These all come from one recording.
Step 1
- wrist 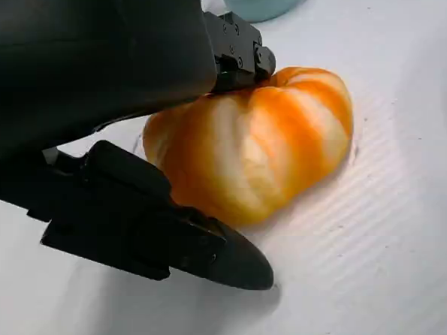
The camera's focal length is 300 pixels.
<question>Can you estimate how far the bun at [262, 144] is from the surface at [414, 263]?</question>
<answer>I'd say 73 mm.</answer>
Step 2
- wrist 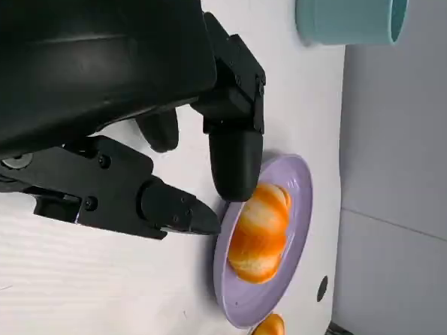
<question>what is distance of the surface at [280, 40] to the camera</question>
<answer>305 mm or so.</answer>
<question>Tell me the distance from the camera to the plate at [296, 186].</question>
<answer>Approximately 393 mm.</answer>
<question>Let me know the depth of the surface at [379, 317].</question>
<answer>Somewhere near 646 mm.</answer>
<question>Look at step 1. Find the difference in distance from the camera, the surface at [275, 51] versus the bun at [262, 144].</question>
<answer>Around 87 mm, I think.</answer>
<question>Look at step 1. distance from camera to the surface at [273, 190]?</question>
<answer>Maybe 127 mm.</answer>
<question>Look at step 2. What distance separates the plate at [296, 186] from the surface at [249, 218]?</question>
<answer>Roughly 141 mm.</answer>
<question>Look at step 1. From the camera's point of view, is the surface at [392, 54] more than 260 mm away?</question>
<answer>nope</answer>
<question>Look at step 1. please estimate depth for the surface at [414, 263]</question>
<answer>I'd estimate 111 mm.</answer>
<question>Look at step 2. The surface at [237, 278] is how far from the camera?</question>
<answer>It's roughly 323 mm from the lens.</answer>
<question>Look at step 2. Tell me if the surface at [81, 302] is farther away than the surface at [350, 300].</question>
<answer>nope</answer>
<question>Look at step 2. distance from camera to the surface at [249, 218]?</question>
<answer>Close to 274 mm.</answer>
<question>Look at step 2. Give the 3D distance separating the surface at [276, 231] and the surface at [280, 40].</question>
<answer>roughly 195 mm</answer>
